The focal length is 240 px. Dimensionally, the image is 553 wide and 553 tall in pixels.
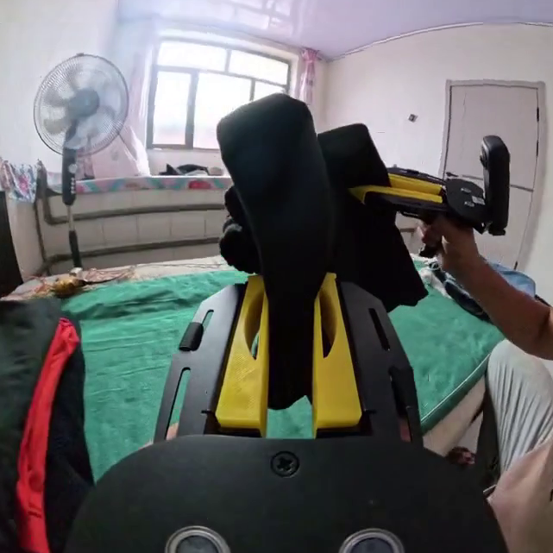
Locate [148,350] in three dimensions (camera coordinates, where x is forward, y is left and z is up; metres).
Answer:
(0.511, 0.301, -0.171)

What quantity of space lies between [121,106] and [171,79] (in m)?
2.982

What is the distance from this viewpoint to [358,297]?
10.1cm

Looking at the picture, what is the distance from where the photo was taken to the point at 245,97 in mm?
3407

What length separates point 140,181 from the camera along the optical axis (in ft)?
4.511

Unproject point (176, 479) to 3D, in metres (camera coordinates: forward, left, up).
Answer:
(0.042, 0.024, -0.047)

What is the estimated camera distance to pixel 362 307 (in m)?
0.096

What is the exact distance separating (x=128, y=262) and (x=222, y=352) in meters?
1.781

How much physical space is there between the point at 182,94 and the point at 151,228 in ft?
9.482

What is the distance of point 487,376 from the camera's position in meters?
0.438

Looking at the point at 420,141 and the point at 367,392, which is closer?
the point at 367,392

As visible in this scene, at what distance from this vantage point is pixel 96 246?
1.396 meters

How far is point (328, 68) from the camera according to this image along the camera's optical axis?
11.305 feet

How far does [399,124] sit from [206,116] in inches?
114.08

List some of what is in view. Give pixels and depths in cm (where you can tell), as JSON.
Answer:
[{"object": "pants", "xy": [281, 202]}, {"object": "standing fan", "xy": [81, 107]}, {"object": "green bed cover", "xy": [135, 339], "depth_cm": 54.2}, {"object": "window", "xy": [216, 94]}]

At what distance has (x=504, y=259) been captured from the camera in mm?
1878

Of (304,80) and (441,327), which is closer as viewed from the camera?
(441,327)
